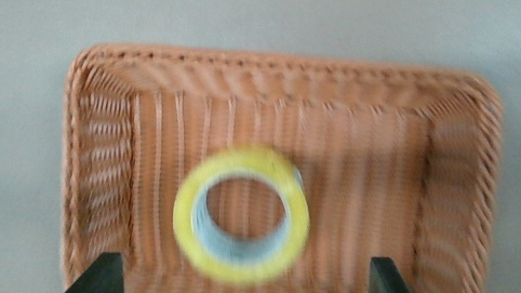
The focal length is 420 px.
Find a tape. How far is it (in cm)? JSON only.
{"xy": [238, 265], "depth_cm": 35.5}
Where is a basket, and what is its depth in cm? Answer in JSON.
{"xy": [281, 63], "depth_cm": 32.6}
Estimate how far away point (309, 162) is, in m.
0.390
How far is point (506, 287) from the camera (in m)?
0.393
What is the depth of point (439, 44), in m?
0.374
